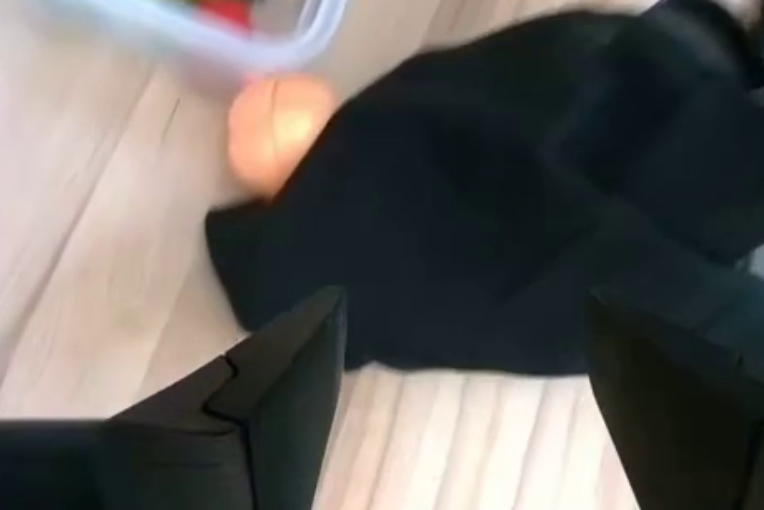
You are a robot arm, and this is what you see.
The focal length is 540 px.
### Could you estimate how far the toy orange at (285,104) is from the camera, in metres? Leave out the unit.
0.214

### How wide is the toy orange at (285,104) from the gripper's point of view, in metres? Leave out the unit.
0.037

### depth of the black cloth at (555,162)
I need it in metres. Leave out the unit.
0.208

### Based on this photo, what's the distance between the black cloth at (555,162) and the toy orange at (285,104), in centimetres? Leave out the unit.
10.9

